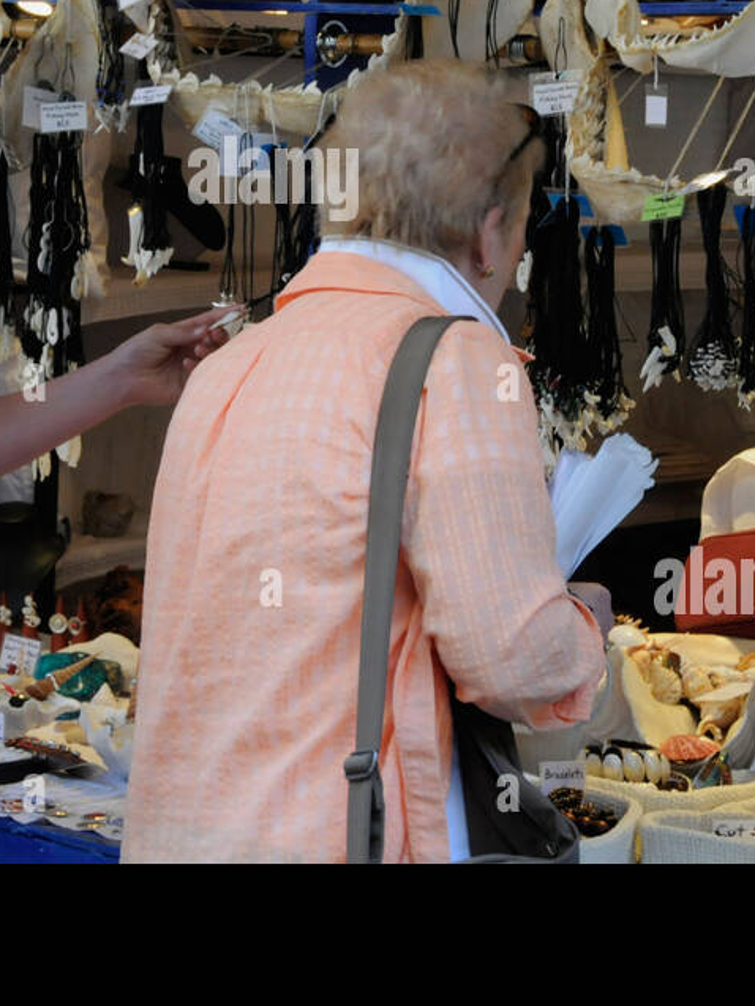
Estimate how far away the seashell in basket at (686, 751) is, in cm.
429.7
